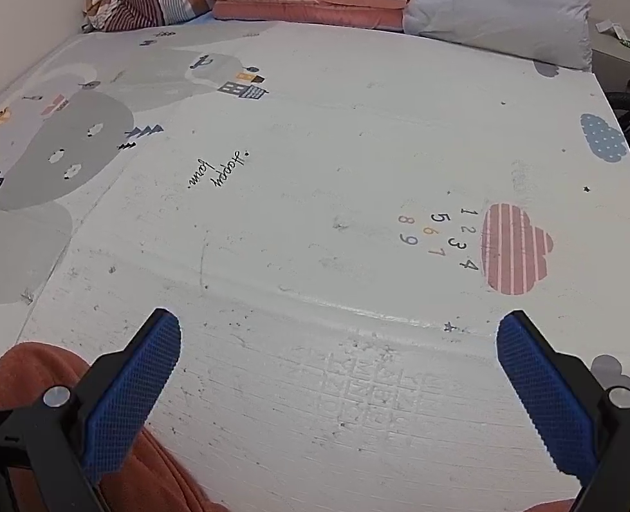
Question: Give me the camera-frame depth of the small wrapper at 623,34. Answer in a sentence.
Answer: From the look of it, the small wrapper at 623,34 is 0.967 m from the camera.

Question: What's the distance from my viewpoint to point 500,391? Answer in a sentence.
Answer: In this image, the depth of point 500,391 is roughly 0.382 m.

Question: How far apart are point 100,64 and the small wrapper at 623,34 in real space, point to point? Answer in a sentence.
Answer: The real-world distance between point 100,64 and the small wrapper at 623,34 is approximately 1.815 m.

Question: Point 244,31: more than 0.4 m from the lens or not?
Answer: yes

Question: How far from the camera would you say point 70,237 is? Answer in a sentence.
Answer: The camera sees point 70,237 at a depth of 0.536 m.

